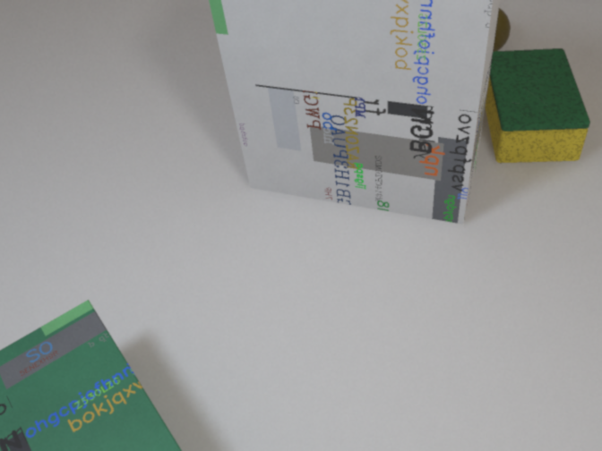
Prompt: Judging from the image, how far is the sponge located at (535, 107) from the surface at (546, 72)? (in cm)
Response: 4.5 cm

Prompt: how far behind the surface at (105, 385), depth-wise, is the surface at (272, 137)? (in cm)
Response: 12.1 cm

Prompt: What's the distance from my viewpoint to the sponge located at (535, 107)? (in cm)
Response: 47.4 cm

Prompt: Estimate the camera's range to the surface at (324, 45). (in cm)
Response: 38.1 cm

Prompt: Tell me the distance from the camera to the surface at (546, 72). (in cm)
Response: 50.0 cm

Prompt: Depth to the surface at (321, 425), please. (in cm)
Response: 36.8 cm

Prompt: I want to know how far the surface at (399, 303) is from the camera. (in cm)
Response: 41.8 cm

